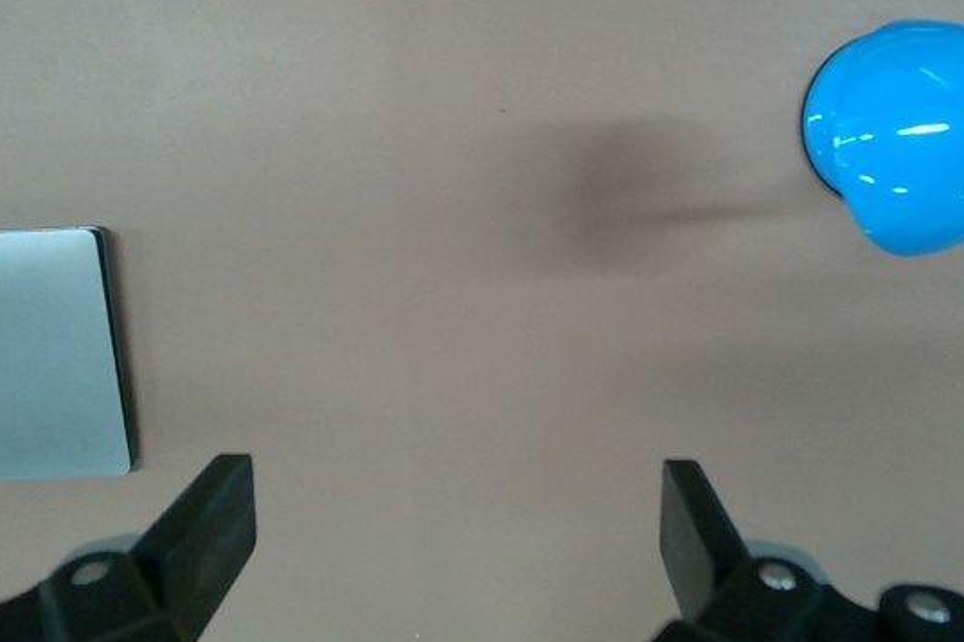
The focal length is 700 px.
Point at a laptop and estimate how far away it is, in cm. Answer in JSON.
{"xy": [27, 383], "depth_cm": 57.3}
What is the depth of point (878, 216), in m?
0.328
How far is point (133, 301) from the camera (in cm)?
57.3
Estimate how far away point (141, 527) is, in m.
0.599
